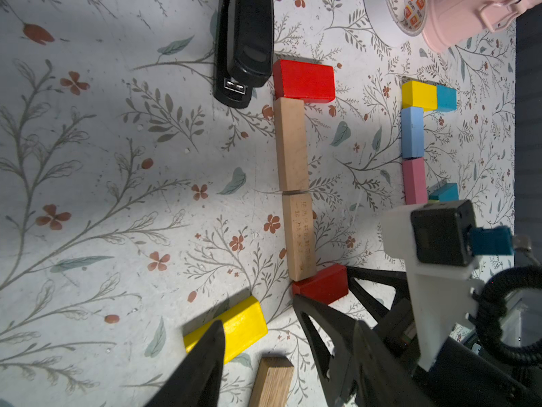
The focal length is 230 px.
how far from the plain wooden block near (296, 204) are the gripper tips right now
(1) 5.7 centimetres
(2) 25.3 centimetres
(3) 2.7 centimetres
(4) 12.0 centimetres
(4)
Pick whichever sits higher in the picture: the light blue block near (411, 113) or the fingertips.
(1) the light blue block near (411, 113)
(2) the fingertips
(1)
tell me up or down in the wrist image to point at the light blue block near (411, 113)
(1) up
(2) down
(1)
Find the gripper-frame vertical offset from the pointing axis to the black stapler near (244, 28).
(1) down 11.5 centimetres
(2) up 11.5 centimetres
(2)
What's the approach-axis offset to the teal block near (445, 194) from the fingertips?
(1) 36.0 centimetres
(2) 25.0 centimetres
(2)
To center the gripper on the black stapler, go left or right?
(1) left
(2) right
(1)
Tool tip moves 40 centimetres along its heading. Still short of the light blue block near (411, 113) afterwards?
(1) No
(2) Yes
(1)
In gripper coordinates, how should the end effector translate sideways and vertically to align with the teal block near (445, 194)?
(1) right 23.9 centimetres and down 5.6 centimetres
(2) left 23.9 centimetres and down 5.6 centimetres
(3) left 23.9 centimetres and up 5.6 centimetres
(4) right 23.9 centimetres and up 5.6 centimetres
(1)
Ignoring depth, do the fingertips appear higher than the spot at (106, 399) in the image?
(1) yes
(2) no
(1)
